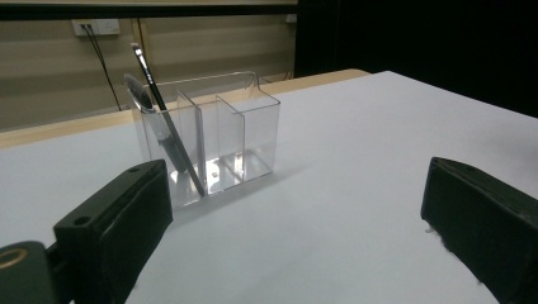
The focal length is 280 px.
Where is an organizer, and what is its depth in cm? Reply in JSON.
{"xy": [222, 112], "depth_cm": 23.2}
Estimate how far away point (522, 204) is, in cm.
6.4
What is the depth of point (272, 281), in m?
0.203
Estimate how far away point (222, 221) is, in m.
0.250
